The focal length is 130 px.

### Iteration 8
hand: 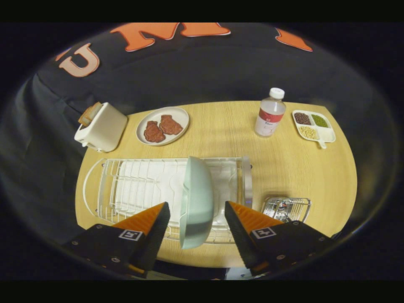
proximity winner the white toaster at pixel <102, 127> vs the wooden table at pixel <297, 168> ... The wooden table.
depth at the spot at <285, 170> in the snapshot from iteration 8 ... 30.0 cm.

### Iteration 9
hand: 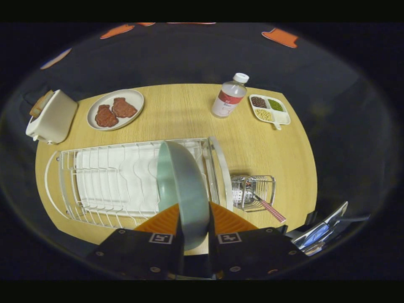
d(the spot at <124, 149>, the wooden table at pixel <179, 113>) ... 18.7 cm.
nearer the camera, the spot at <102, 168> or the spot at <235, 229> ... The spot at <235, 229>.
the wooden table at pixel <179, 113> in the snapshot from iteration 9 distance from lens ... 38.1 cm.
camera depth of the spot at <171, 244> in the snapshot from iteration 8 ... 27.8 cm.

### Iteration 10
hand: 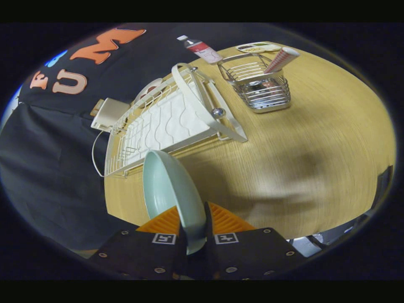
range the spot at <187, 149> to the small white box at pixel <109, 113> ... 48.9 cm.
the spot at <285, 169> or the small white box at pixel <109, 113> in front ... The spot at <285, 169>.
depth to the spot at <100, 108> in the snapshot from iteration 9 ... 33.5 cm.
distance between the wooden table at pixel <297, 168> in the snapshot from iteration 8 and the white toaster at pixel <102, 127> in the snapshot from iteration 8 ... 63.7 cm.
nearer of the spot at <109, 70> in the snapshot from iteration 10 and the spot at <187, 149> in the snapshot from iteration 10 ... The spot at <187, 149> in the snapshot from iteration 10.
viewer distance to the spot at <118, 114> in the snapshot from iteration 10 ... 55.7 cm.
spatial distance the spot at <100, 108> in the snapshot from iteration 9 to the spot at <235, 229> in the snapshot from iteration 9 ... 49.0 cm.
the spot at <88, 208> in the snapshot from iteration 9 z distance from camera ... 25.0 cm.
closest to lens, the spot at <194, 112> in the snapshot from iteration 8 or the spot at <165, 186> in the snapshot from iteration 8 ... The spot at <165, 186> in the snapshot from iteration 8.
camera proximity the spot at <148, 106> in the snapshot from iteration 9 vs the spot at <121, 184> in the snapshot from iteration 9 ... The spot at <121, 184> in the snapshot from iteration 9.
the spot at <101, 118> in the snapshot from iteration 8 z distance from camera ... 37.3 cm.
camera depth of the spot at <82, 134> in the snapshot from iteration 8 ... 31.8 cm.
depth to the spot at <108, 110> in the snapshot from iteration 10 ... 50.8 cm.
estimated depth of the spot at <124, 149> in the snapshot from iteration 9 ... 31.3 cm.
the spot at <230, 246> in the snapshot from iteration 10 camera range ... 6.3 cm.
